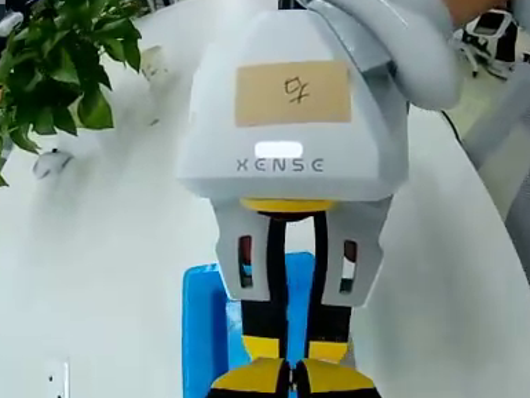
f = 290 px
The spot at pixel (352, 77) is 0.243 metres above the work surface.
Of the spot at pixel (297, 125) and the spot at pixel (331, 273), the spot at pixel (297, 125) is higher.
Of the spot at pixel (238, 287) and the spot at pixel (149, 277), the spot at pixel (238, 287) is higher.
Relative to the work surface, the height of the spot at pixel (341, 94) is 0.241 metres.
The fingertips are 0.150 metres off the work surface.
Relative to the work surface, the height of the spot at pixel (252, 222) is 0.166 metres.
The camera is 0.279 metres above the work surface.
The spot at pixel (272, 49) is 0.249 metres above the work surface.
